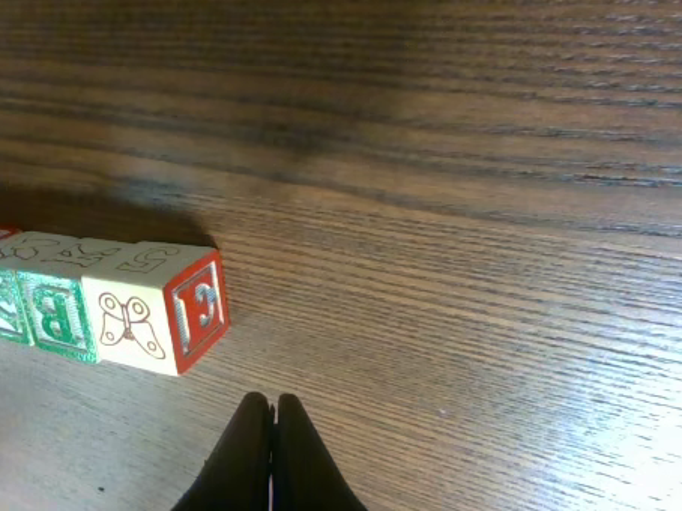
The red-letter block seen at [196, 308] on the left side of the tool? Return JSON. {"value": true}
